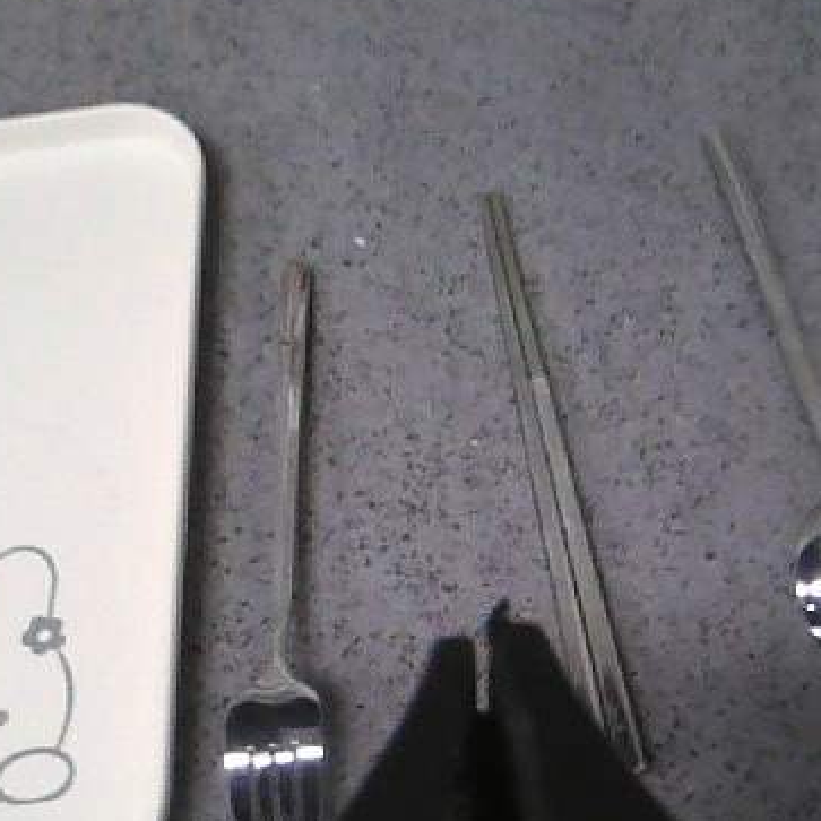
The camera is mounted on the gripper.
Query: Is the gripper more to the left than the fork @ (274, 758) is? Answer yes or no.
Result: no
Query: For alignment with the handle @ (740, 200), would you move the gripper left or right?
Result: right
Query: What is the projected distance from the fingertips to the fork @ (274, 758) along the approach direction?
Result: roughly 0.127 meters
